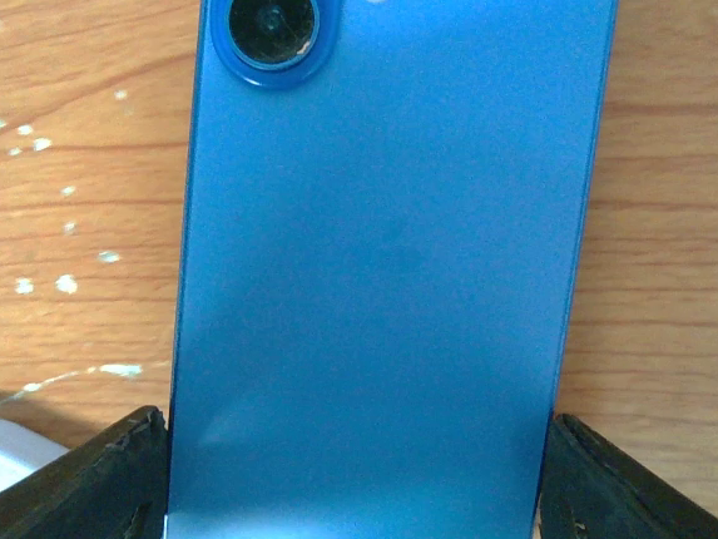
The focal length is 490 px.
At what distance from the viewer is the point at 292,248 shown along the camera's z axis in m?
0.085

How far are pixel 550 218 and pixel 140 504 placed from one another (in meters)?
0.086

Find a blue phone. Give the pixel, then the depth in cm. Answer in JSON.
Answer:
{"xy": [389, 278], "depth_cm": 8.6}

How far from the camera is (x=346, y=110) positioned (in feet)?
0.270

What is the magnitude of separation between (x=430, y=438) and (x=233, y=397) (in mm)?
36

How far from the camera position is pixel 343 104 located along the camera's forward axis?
0.082m

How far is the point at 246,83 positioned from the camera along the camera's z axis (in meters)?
0.081

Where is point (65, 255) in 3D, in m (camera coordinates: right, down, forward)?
(-0.071, -0.003, 0.116)

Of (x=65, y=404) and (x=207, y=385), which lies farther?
(x=65, y=404)

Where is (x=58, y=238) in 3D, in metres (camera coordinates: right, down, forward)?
(-0.072, -0.007, 0.115)

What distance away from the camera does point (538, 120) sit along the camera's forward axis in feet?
0.272

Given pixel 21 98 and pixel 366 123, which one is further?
pixel 21 98

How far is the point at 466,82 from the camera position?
0.269 ft

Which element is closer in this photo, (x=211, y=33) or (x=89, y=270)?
(x=211, y=33)

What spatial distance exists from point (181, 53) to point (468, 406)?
94 mm

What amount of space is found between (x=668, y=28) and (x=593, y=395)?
0.228ft

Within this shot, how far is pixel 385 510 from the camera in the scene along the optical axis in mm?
90

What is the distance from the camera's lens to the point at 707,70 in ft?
0.288
